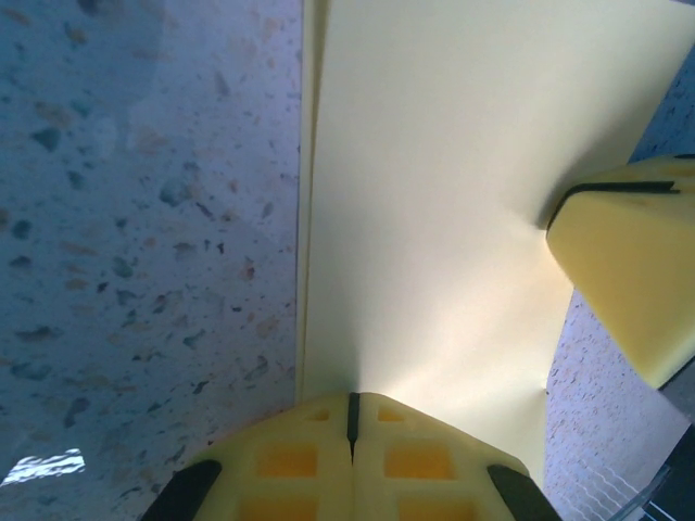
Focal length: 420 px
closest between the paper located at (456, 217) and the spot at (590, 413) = paper located at (456, 217)
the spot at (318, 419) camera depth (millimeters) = 78
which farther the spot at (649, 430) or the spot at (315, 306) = spot at (649, 430)
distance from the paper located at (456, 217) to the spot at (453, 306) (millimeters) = 24
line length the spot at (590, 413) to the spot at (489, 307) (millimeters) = 153
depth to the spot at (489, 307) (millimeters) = 110
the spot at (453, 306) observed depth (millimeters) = 101
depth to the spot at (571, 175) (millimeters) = 106
